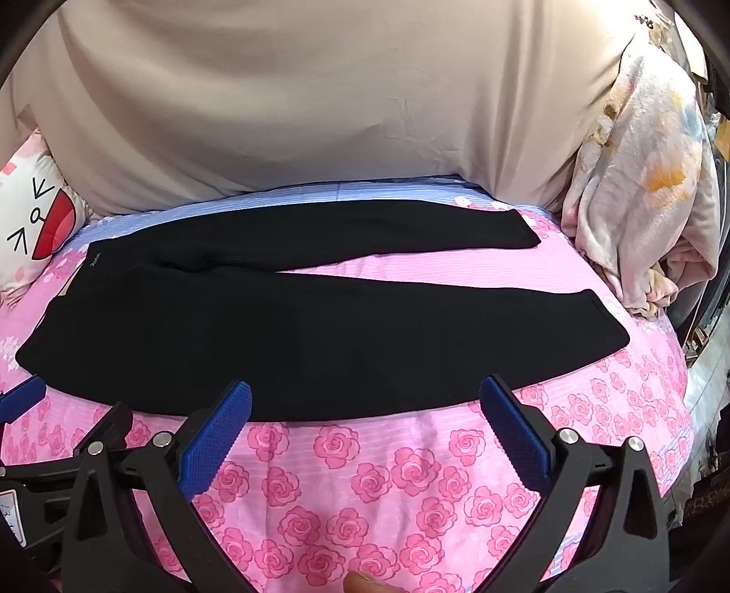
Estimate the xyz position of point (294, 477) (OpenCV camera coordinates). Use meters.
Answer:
(-0.056, 0.146, 0.188)

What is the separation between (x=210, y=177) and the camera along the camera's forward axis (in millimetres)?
442

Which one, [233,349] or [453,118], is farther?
[453,118]

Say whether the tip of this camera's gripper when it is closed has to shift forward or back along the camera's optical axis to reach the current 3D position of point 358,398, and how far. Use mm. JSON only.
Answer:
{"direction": "forward", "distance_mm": 108}

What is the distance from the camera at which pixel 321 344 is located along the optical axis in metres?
0.27

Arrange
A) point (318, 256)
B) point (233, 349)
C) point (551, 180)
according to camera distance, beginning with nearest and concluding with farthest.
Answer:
point (233, 349)
point (318, 256)
point (551, 180)

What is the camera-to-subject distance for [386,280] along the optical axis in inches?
13.53

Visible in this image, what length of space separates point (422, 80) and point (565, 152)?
332 millimetres

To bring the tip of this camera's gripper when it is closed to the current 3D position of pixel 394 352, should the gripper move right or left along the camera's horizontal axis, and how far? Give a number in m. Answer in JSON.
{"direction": "right", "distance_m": 0.029}

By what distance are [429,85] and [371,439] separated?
1.544ft

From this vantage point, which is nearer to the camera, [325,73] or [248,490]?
[248,490]

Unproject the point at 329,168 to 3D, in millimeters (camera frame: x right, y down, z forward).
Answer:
(-62, -229, 462)

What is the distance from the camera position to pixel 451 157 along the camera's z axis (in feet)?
1.53

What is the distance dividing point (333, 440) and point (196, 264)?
0.947 ft

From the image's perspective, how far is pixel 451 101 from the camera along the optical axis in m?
0.36

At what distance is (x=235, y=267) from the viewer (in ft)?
1.14

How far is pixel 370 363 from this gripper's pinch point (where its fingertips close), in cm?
13.6

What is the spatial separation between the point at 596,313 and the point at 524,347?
0.585 ft

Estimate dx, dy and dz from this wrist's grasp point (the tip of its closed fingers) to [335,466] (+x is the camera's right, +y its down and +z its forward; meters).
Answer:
(-0.024, 0.101, 0.069)

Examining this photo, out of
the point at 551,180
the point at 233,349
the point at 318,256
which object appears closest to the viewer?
the point at 233,349

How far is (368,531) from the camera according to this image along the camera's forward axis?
6.21 inches

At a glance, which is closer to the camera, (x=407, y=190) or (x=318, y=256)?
(x=318, y=256)

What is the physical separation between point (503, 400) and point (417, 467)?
0.15 metres

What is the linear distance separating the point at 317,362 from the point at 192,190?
1.519ft

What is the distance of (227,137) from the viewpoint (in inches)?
14.14

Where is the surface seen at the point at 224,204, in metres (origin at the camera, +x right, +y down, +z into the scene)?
(-0.278, -0.184, 0.491)

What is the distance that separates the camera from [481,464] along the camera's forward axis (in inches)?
7.74
